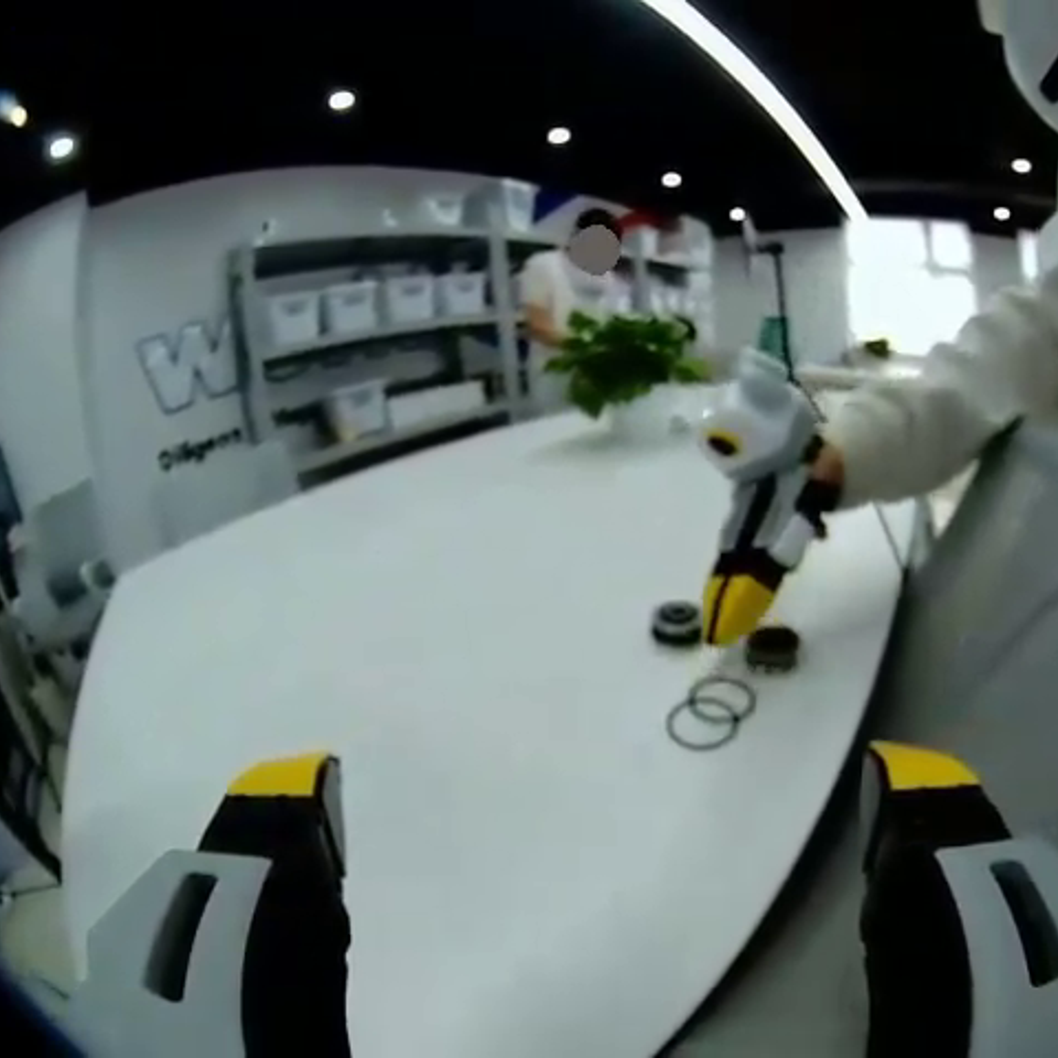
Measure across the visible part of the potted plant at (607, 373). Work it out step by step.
True size: about 33.8 cm
Edge pixels: (547, 371), (706, 377)
Size in pixels = sqrt((706 - 547)^2 + (377 - 371)^2) = 159 px
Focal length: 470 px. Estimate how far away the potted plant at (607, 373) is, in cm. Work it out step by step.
Distance = focal length * true size / size in pixels = 470 * 33.8 / 159 = 99.9 cm
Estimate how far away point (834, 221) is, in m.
3.872
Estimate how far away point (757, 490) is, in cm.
32.9
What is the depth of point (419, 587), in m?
0.473
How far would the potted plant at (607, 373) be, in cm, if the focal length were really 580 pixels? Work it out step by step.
Distance = focal length * true size / size in pixels = 580 * 33.8 / 159 = 123.3 cm
